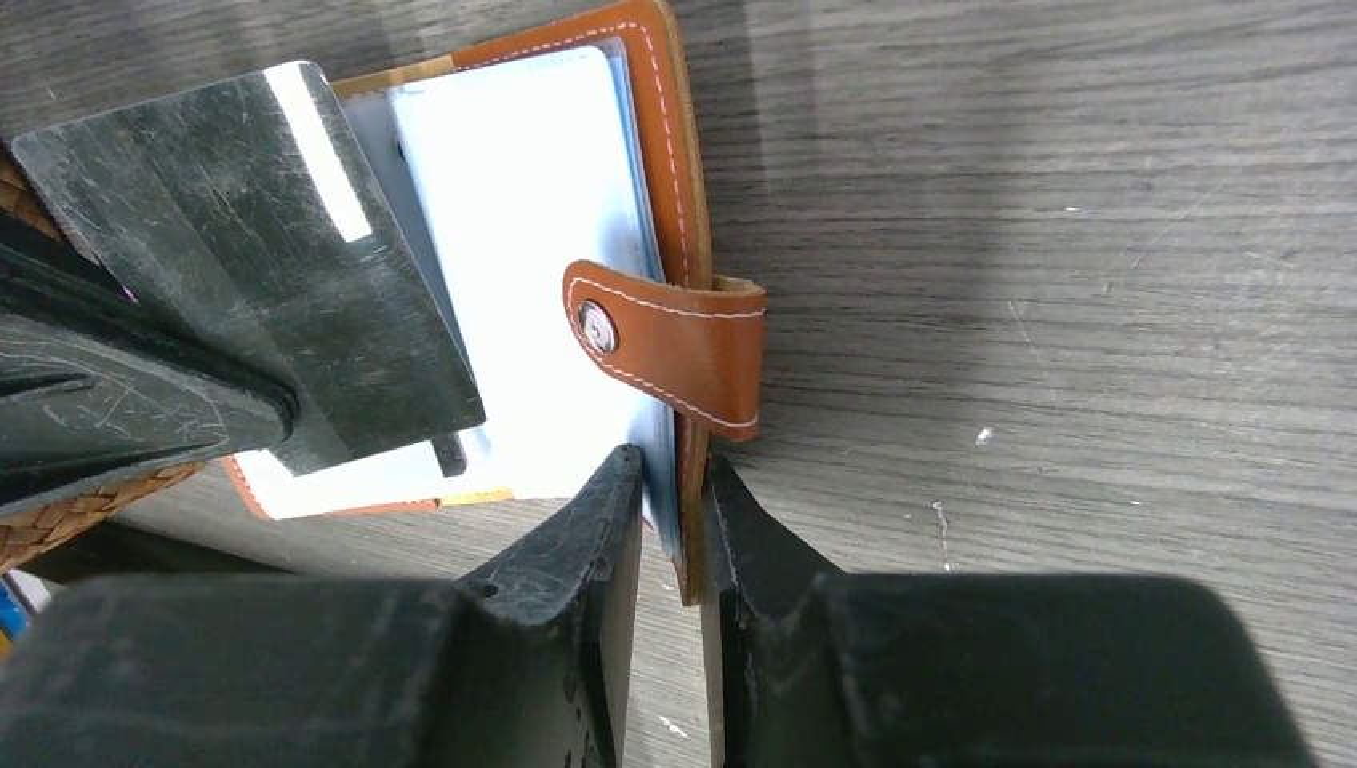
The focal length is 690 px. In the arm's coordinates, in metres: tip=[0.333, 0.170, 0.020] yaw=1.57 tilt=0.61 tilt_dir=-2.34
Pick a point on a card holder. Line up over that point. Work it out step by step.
Card holder: at (680, 351)
Going straight down, the gripper lands at: (668, 464)
Gap right in the image ~ 0.016 m
Gap up in the image ~ 0.040 m
Image right, in the arm's axes = (cos(yaw), sin(yaw)) = (cos(1.57), sin(1.57)) = (0.001, 1.000)
Image up, in the arm's axes = (-sin(yaw), cos(yaw)) = (-1.000, 0.001)
Move = gap right * image right + gap up * image up = 0.016 * (0.001, 1.000) + 0.040 * (-1.000, 0.001) = (-0.040, 0.016) m
Target = tip + move = (0.333, 0.170) + (-0.040, 0.016) = (0.293, 0.186) m
Distance to move = sqrt((-0.040)**2 + 0.016**2) = 0.043 m
Lined up already (within 0.02 m)? 0.043 >= 0.02, so no
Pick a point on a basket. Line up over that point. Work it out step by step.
Basket: at (44, 527)
Going straight down, the gripper lands at: (668, 464)
Gap right in the image ~ -0.199 m
Gap up in the image ~ -0.057 m
Image right, in the arm's axes = (cos(yaw), sin(yaw)) = (cos(1.57), sin(1.57)) = (0.001, 1.000)
Image up, in the arm's axes = (-sin(yaw), cos(yaw)) = (-1.000, 0.001)
Move = gap right * image right + gap up * image up = -0.199 * (0.001, 1.000) + (-0.057) * (-1.000, 0.001) = (0.057, -0.199) m
Target = tip + move = (0.333, 0.170) + (0.057, -0.199) = (0.390, -0.029) m
Distance to move = sqrt(0.057**2 + (-0.199)**2) = 0.207 m
Lined up already (within 0.02 m)? 0.207 >= 0.02, so no
